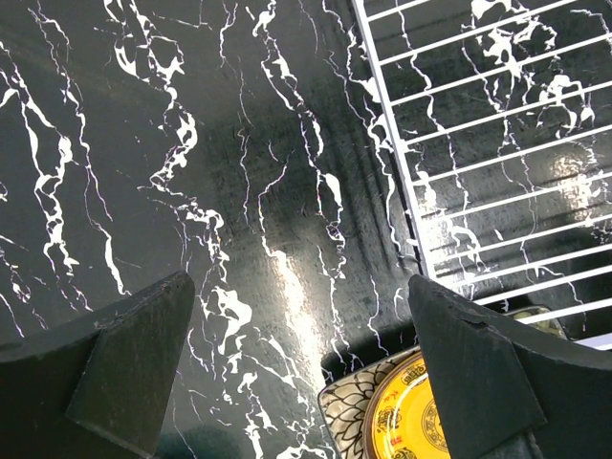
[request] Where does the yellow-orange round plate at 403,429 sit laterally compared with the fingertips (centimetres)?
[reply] right by 8 cm
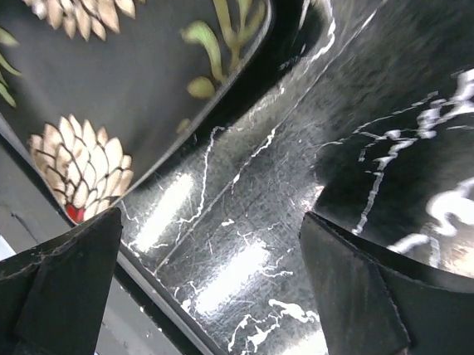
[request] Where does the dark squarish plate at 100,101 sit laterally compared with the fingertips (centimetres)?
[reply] left by 7 cm
